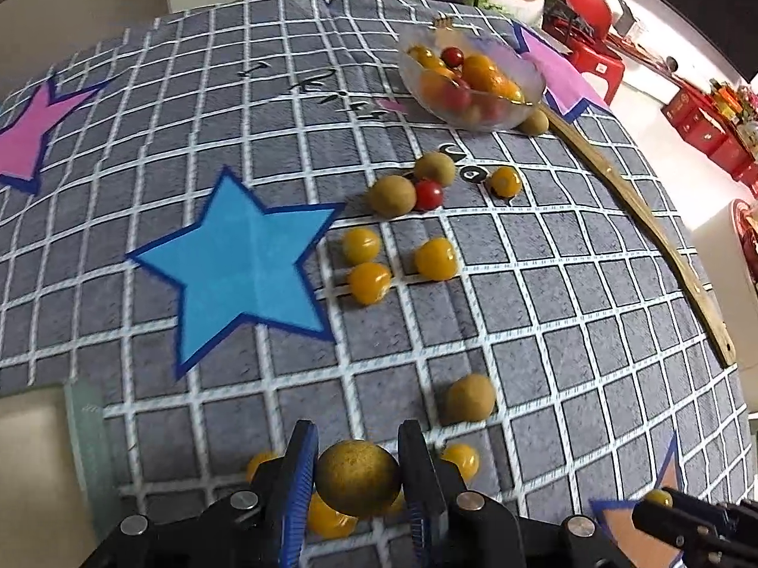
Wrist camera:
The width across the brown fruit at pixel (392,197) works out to 27 mm.
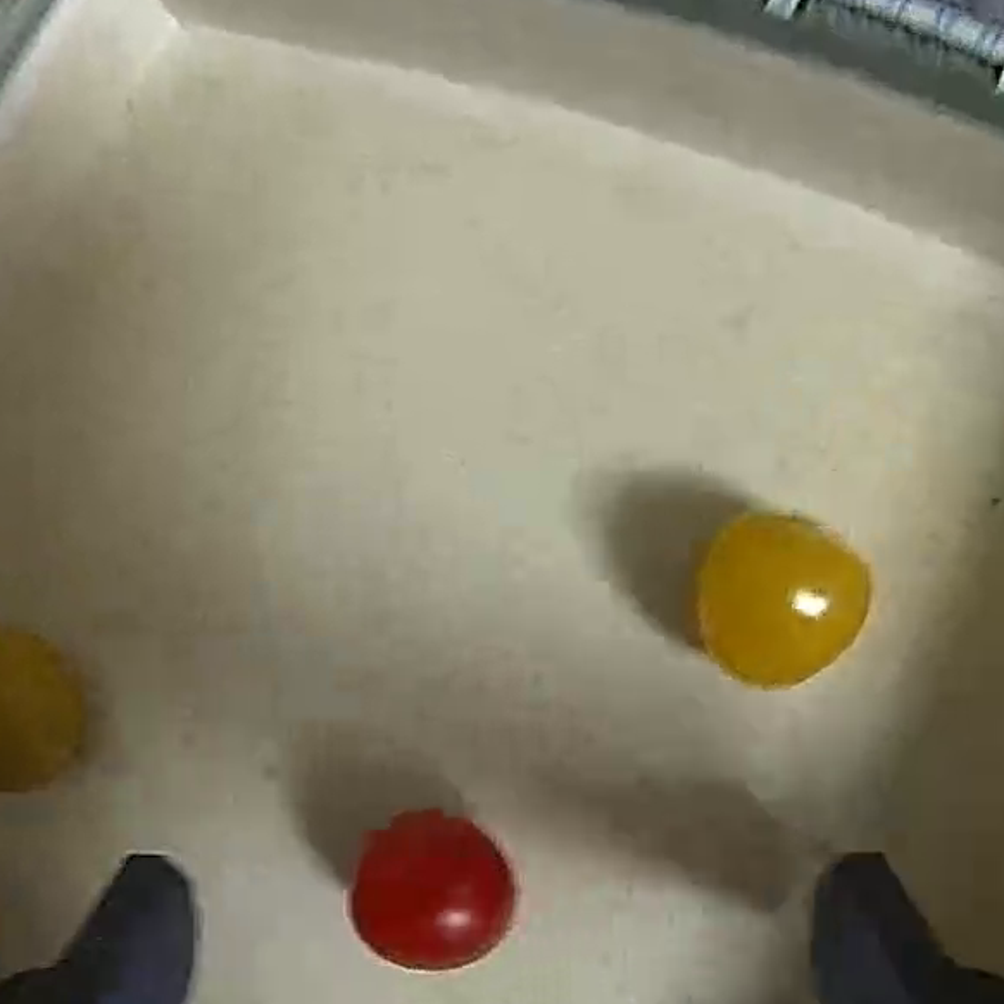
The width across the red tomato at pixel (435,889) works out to 21 mm.
